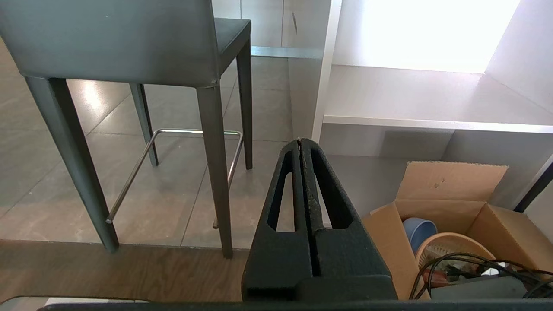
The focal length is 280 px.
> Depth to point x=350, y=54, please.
Roughly 33.9 inches.
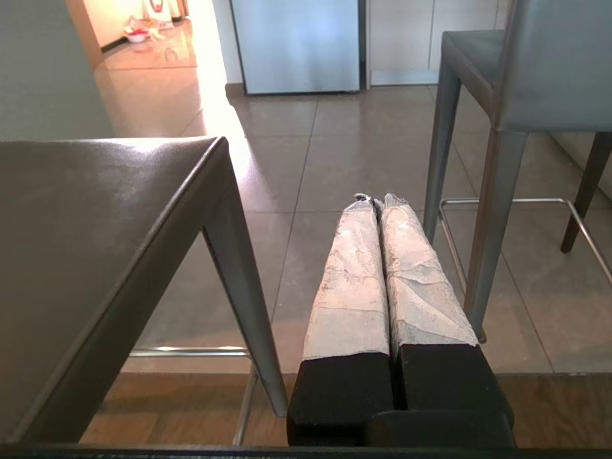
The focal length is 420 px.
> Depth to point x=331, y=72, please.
Roughly 87.8 inches.
